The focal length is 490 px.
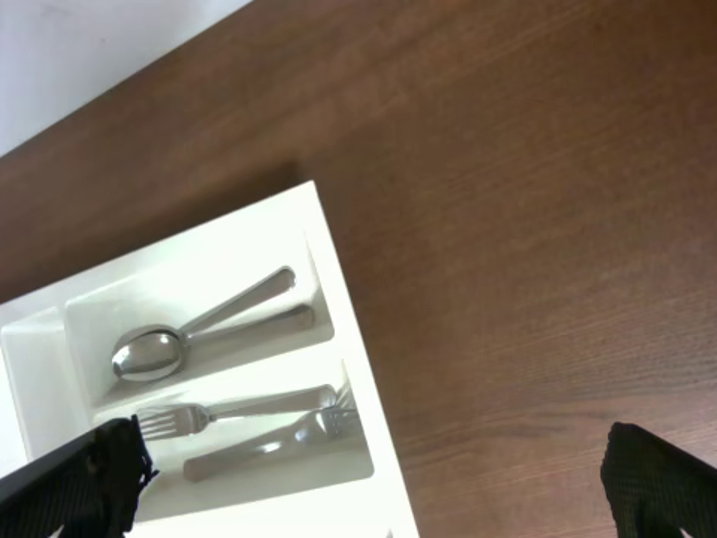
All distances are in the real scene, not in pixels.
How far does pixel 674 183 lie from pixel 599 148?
0.055 m

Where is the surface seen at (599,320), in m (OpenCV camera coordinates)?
(0.173, 0.037, 0.342)

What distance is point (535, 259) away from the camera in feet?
1.168

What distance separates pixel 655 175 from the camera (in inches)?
13.02

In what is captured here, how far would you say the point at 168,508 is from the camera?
16.36 inches

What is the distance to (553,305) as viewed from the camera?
0.352 metres

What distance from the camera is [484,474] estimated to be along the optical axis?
36.7 cm

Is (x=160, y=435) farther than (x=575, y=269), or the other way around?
(x=160, y=435)

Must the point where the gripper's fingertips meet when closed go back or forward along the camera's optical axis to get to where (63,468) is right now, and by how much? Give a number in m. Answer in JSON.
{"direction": "back", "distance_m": 0.022}

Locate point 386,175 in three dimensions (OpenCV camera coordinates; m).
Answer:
(0.023, -0.076, 0.393)

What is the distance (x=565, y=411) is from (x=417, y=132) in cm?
24.0

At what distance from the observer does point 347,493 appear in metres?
0.352

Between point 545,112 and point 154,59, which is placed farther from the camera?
point 154,59

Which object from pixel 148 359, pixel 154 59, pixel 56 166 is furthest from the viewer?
pixel 56 166

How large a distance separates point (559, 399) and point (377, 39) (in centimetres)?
31.6

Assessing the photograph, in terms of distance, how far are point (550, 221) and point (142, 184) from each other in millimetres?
370

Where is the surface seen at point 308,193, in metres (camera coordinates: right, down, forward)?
(-0.036, -0.055, 0.355)

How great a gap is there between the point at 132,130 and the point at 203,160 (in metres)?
0.089

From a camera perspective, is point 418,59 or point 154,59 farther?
point 154,59

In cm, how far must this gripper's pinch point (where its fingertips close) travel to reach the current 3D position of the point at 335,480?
29.0

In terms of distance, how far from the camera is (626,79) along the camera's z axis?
1.105 ft

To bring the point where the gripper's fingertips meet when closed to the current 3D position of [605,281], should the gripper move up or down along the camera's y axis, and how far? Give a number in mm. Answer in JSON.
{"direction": "up", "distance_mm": 25}

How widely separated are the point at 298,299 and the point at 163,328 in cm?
13.4

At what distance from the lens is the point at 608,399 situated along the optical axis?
340mm

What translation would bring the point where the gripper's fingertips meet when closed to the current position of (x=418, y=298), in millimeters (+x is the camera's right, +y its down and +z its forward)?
(46, -12, 289)

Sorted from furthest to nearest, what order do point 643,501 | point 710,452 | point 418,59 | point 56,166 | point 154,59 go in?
1. point 56,166
2. point 154,59
3. point 418,59
4. point 710,452
5. point 643,501

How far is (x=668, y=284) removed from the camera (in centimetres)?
32.8
